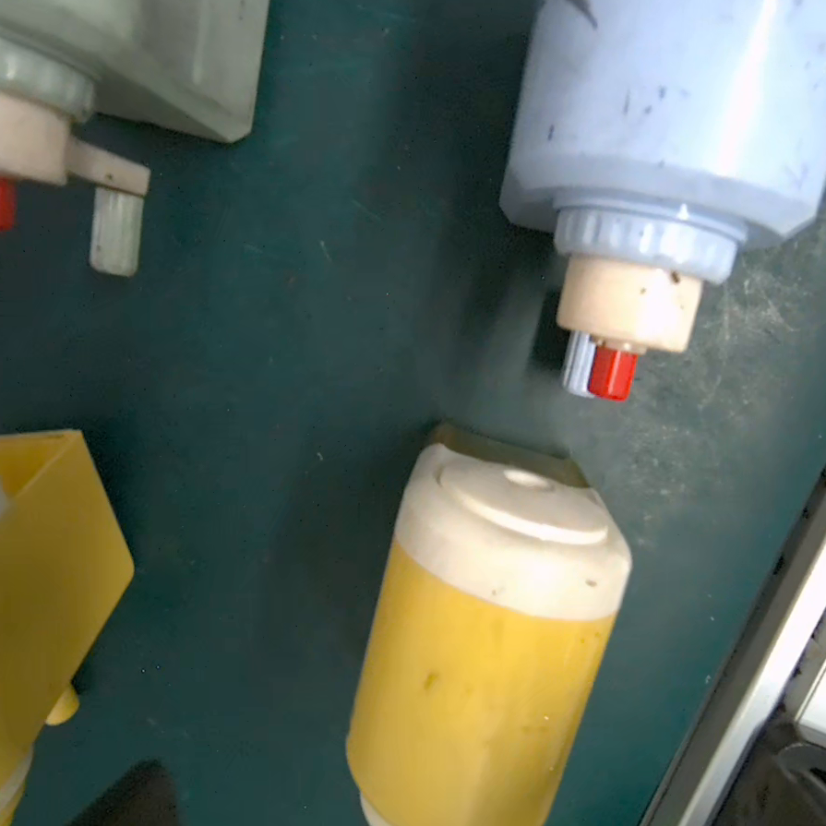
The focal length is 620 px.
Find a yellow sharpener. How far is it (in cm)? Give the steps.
Pixel: (480, 674)
Edge pixels: (368, 639), (587, 702)
Span in the image = √((587 − 368)² + (702 − 639)²) = 228 px
Real span ≈ 4.3 cm
Depth = focal length × real span / span in the image = 620 × 4.3 / 228 = 11.7 cm
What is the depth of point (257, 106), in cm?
17.1
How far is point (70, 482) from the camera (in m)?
0.165
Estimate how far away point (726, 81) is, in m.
0.089
